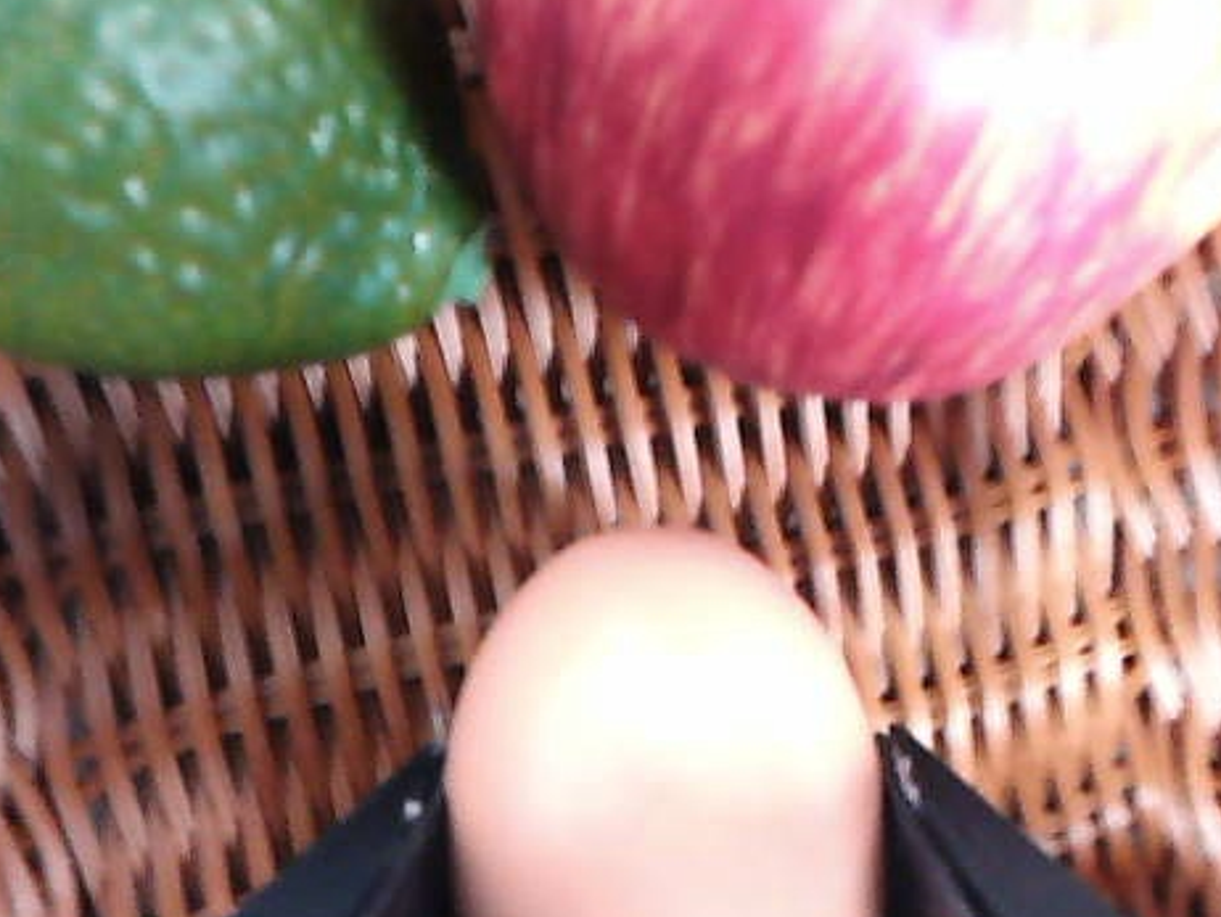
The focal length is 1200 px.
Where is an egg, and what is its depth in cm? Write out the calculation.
Location: (664, 765)
Edge pixels: (453, 824), (878, 824)
Apparent size = 878 - 453 = 425 px
Real size ~ 3.8 cm
Depth = focal length * real size / apparent size = 1200 * 3.8 / 425 = 10.7 cm
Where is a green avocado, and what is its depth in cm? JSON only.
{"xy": [136, 128], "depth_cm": 8.8}
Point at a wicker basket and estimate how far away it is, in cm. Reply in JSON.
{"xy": [1164, 580], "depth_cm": 14.7}
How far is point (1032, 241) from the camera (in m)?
0.082
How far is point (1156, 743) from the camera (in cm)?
15.3
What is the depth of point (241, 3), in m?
0.089
